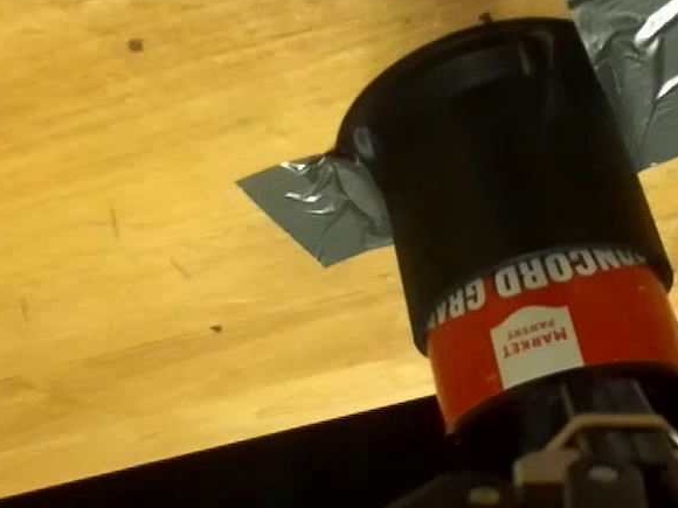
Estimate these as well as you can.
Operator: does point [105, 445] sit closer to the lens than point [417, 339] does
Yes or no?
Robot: no
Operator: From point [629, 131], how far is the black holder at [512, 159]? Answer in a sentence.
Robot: It comes to 7.7 cm.
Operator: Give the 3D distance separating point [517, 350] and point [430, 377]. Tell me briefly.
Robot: Close to 25.5 cm.
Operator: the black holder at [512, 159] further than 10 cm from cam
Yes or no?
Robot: yes
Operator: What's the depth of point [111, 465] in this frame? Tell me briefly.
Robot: 51.5 cm or so.
